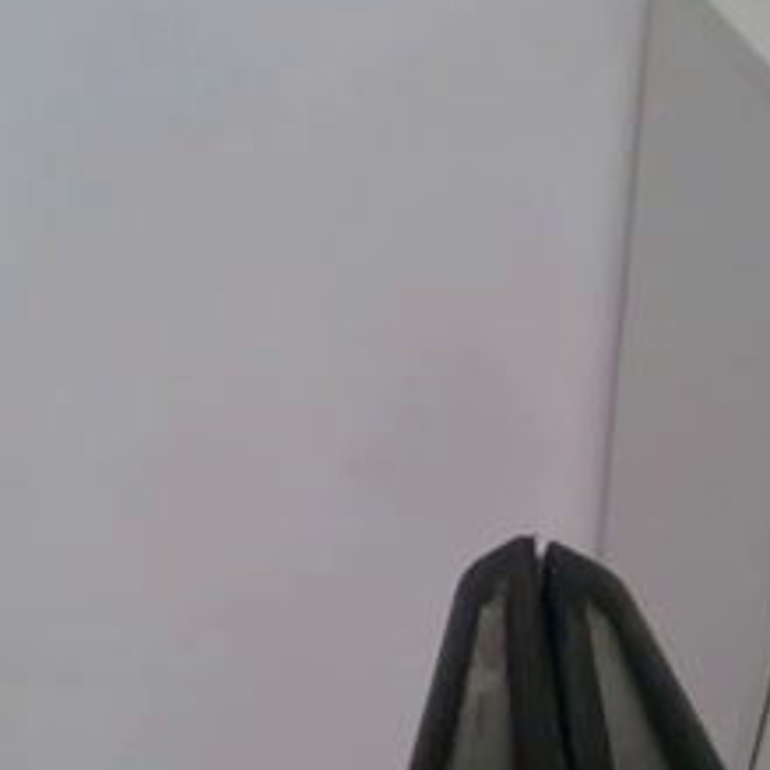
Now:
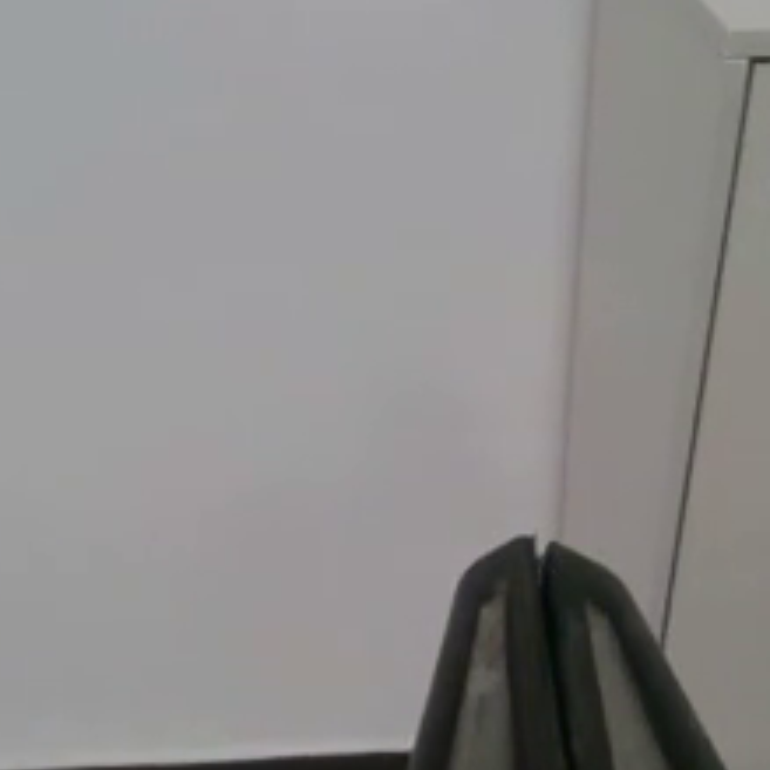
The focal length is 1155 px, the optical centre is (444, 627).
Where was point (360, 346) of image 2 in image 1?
[365, 454]
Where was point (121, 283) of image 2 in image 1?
[87, 389]
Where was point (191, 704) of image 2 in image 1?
out of view
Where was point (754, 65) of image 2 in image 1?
out of view
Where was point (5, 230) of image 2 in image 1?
out of view
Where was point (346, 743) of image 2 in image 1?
out of view
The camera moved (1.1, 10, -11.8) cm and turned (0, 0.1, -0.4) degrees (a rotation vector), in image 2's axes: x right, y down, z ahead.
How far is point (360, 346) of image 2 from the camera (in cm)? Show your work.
Same point in image 1: (365, 454)
Lens distortion: small
Corrected for the turn = (365, 454) rotated by (0, -0.1, 0.4) degrees = (364, 453)
Disparity in y = 453 - 346 = 107 px
Pixels from centre = 453 - 627 = -174 px
Depth = (focal length × move down - pixels from centre × move ahead) / disparity = (1155 × 10 - (-174) × (-11.8)) / 107 = (11550 - 2053.2) / 107 = 9496.8 / 107 = 88.8 cm
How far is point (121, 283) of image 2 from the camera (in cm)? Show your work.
Same point in image 1: (87, 389)
Lens distortion: small
Corrected for the turn = (87, 389) rotated by (0, -0.1, 0.4) degrees = (86, 386)
Disparity in y = 386 - 283 = 103 px
Pixels from centre = 386 - 627 = -241 px
Depth = (focal length × move down - pixels from centre × move ahead) / disparity = (1155 × 10 - (-241) × (-11.8)) / 103 = (11550 - 2843.8) / 103 = 8706.2 / 103 = 84.5 cm
